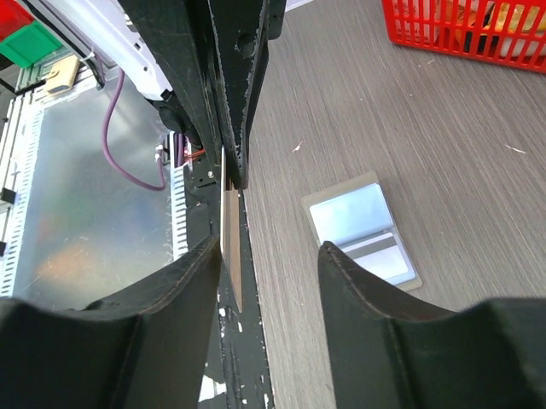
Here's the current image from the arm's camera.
[INFO] pixel <99, 204> observed depth: 61.5 centimetres
[INFO] camera proximity pixel <214, 194> vs pixel <186, 83>: pixel <186, 83>
[INFO] less depth (pixel <453, 199> vs pixel <162, 377>): pixel <162, 377>
[INFO] sensor-to-pixel <384, 213> distance: 42.5 centimetres
[INFO] lens-to-pixel <62, 152> distance: 70.7 centimetres
[INFO] distance between pixel <162, 377> and pixel <186, 83>: 10.5 centimetres
